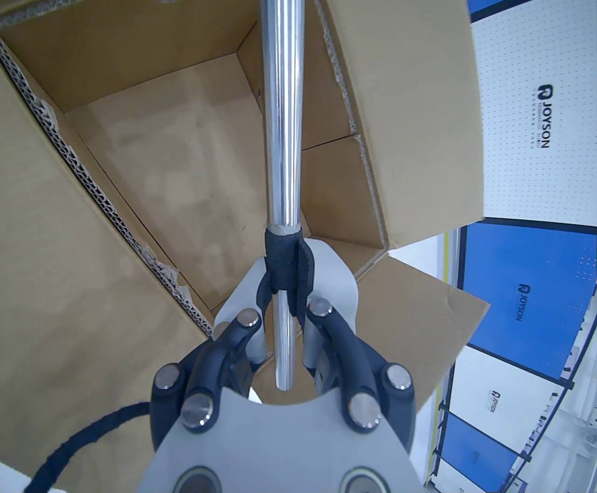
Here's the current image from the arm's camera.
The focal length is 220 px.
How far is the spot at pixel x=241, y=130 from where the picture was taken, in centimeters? 31.5 cm
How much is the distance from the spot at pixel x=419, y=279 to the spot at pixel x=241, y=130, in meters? 0.309 m
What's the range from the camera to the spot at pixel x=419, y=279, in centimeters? 26.7 cm
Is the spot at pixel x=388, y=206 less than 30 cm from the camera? yes
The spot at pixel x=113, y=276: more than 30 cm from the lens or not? no
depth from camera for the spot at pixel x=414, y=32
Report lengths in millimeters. 184 mm
